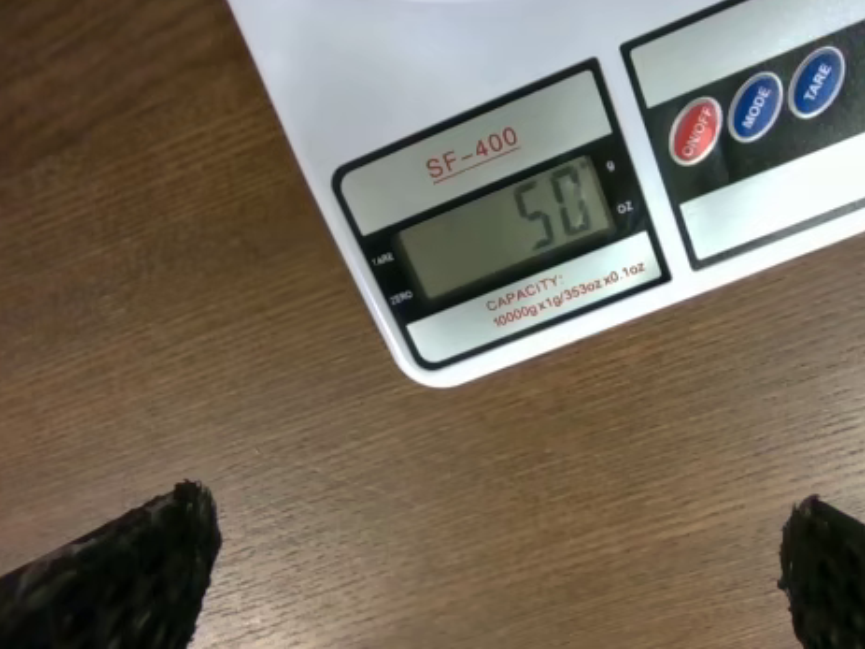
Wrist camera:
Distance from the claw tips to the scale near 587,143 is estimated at 3.6 in.
